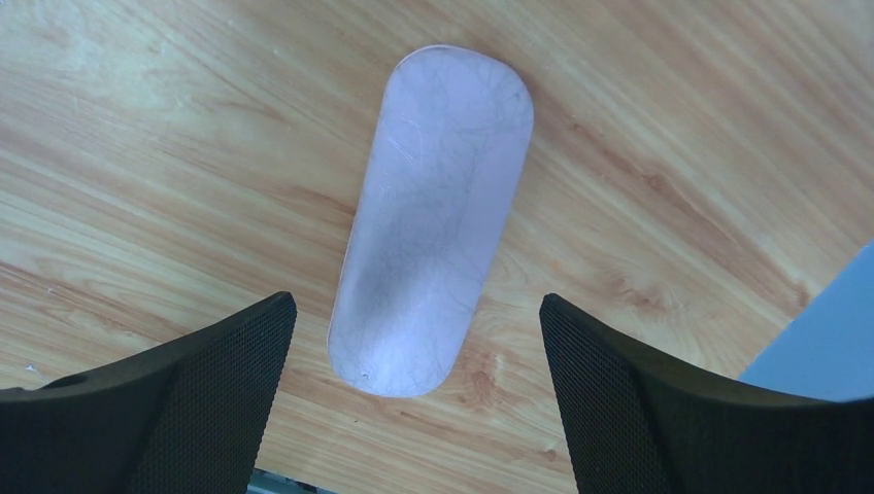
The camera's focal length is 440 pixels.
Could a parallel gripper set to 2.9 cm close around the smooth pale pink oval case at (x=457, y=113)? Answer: no
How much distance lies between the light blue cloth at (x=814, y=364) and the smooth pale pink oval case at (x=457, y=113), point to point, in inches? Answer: 11.9
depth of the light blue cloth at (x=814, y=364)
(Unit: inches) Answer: 11.4
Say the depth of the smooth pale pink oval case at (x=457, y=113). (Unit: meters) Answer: 0.165
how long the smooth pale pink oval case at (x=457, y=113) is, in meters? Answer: 0.155
